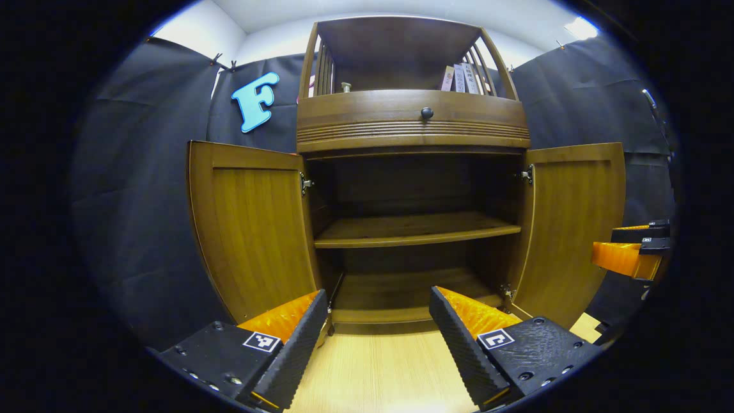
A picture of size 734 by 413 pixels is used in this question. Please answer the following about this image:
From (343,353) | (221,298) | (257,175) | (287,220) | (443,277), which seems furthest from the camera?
(443,277)

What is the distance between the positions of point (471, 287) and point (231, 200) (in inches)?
28.77

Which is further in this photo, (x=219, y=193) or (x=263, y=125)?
(x=263, y=125)

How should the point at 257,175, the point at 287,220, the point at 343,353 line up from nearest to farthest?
the point at 257,175 < the point at 287,220 < the point at 343,353

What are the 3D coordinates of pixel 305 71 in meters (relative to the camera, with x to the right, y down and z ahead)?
(-0.170, -0.402, 0.413)

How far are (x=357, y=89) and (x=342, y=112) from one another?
18.81 inches

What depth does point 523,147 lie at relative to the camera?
0.367 m

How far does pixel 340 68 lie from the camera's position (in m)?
0.695

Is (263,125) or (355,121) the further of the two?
(263,125)

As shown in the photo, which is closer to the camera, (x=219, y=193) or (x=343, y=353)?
(x=219, y=193)

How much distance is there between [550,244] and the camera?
310 millimetres

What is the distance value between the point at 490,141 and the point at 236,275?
54.0 cm

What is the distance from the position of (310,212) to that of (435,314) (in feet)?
1.342

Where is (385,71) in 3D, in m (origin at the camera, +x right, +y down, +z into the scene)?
(0.069, -0.652, 0.693)

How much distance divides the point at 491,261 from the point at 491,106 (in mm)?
544

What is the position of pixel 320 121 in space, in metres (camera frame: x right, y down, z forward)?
(-0.103, -0.203, 0.394)

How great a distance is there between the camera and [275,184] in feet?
1.092

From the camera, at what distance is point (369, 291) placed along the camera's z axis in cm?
69.7

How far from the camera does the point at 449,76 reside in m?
0.542

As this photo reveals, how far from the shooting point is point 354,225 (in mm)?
638

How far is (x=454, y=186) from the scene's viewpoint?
0.756m

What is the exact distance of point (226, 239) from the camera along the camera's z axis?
0.207m

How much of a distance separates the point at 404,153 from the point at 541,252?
0.417m
